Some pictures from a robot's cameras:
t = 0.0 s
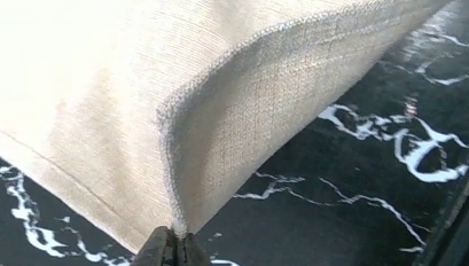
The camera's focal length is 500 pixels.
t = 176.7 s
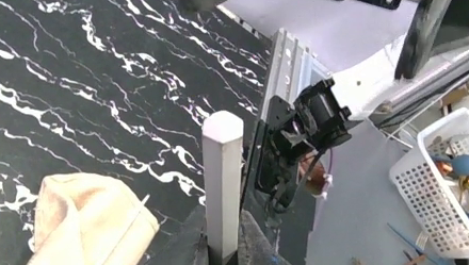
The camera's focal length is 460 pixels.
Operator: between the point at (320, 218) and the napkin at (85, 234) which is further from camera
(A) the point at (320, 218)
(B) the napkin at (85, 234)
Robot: A
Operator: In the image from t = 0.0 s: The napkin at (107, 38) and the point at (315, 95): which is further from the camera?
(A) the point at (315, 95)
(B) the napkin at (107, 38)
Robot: B
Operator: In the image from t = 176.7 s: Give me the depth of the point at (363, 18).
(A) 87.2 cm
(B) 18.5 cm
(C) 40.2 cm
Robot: A
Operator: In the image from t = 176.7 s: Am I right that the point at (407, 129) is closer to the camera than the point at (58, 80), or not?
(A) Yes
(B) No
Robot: B
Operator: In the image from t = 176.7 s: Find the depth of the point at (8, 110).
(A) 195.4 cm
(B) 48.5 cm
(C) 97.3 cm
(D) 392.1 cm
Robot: B
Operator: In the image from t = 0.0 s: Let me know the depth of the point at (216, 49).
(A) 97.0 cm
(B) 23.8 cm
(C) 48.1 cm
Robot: B
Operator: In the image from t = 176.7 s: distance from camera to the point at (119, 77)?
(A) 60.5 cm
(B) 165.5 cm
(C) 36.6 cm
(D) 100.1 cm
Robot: A
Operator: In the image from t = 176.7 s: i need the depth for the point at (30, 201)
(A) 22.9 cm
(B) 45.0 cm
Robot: B
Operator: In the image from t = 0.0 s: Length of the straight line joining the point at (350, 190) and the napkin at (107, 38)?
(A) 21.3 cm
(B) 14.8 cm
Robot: B
